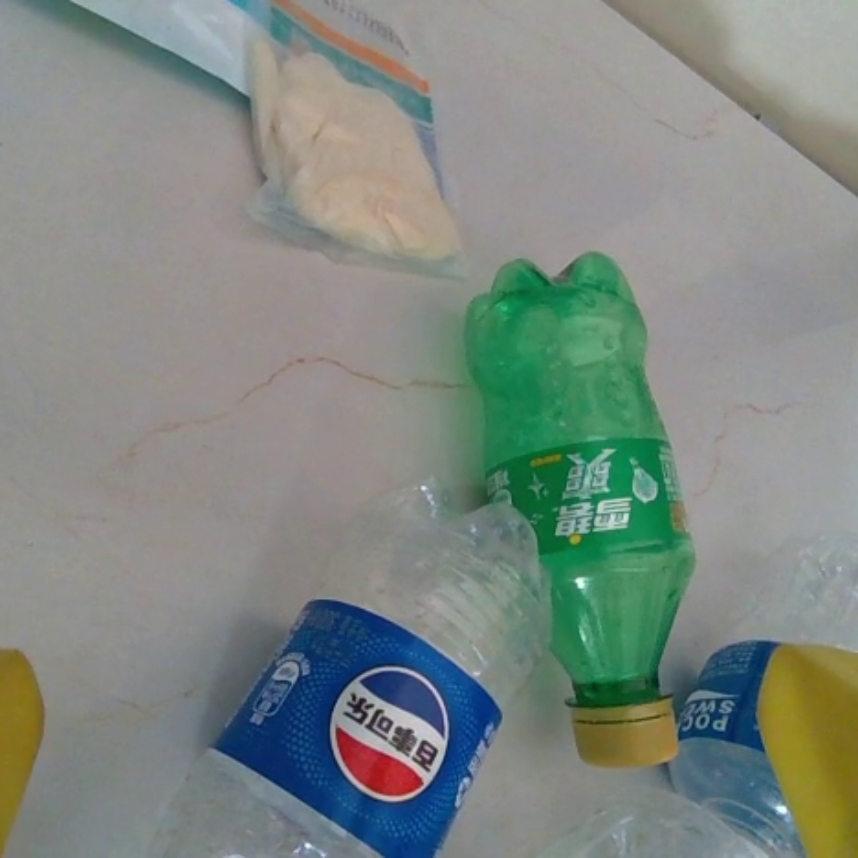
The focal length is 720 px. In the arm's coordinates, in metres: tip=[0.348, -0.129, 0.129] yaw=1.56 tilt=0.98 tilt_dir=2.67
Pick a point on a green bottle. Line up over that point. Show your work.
Green bottle: pixel (578, 455)
Spot straight below the gripper: (152, 700)
Error right in the image ≈ 0.102 m
Error up in the image ≈ 0.068 m
Image right, in the arm's axes = (cos(yaw), sin(yaw)) = (cos(1.56), sin(1.56)) = (0.011, 1.000)
Image up, in the arm's axes = (-sin(yaw), cos(yaw)) = (-1.000, 0.011)
Move = error right × image right + error up × image up = 0.102 × (0.011, 1.000) + 0.068 × (-1.000, 0.011) = (-0.067, 0.103) m
Goal = tip + move = (0.348, -0.129) + (-0.067, 0.103) = (0.281, -0.026) m
Length of the move = √((-0.067)² + 0.103²) = 0.123 m
Lined up already (within 0.02 m)? 0.123 ≥ 0.02, so no
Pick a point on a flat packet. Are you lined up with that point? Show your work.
Flat packet: pixel (349, 162)
Spot straight below the gripper: (152, 700)
Error right in the image ≈ 0.042 m
Error up in the image ≈ 0.175 m
Image right, in the arm's axes = (cos(yaw), sin(yaw)) = (cos(1.56), sin(1.56)) = (0.011, 1.000)
Image up, in the arm's axes = (-sin(yaw), cos(yaw)) = (-1.000, 0.011)
Move = error right × image right + error up × image up = 0.042 × (0.011, 1.000) + 0.175 × (-1.000, 0.011) = (-0.175, 0.044) m
Goal = tip + move = (0.348, -0.129) + (-0.175, 0.044) = (0.173, -0.085) m
Length of the move = √((-0.175)² + 0.044²) = 0.180 m
Lined up (within 0.02 m)? 0.180 ≥ 0.02, so no
